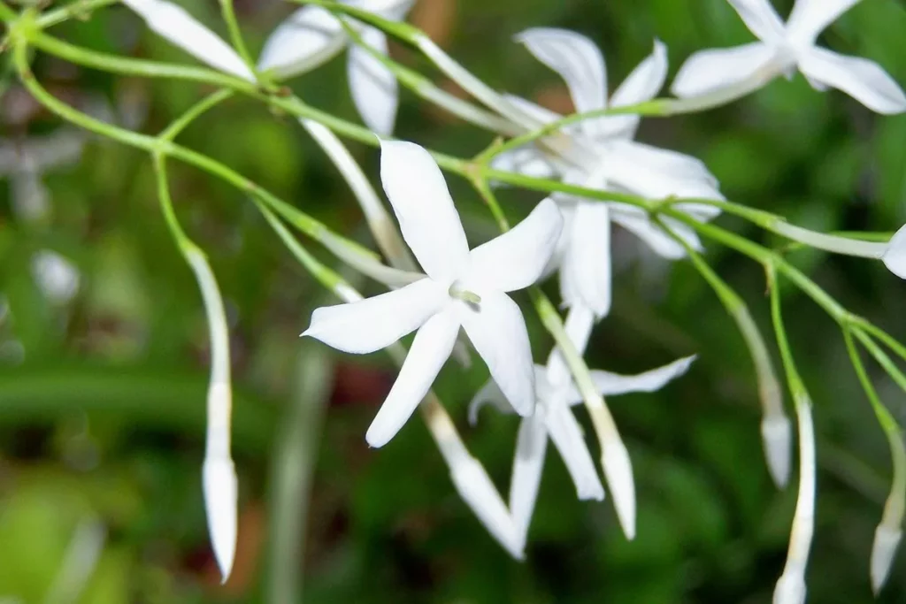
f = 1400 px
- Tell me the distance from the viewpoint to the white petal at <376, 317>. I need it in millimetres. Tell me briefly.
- 116mm, roughly.
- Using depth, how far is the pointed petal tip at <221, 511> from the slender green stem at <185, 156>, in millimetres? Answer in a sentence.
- My estimate is 34mm.
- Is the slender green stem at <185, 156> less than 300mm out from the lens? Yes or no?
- Yes
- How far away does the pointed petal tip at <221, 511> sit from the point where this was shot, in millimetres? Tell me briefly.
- Estimated at 133mm.
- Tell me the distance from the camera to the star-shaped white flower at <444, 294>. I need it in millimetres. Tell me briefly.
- Maybe 119mm.
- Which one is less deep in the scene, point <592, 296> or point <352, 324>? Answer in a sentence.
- Point <352, 324> is in front.
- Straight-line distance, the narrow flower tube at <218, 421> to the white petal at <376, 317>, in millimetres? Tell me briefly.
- ~27mm
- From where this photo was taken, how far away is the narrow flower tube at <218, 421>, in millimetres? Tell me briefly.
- 136mm from the camera.
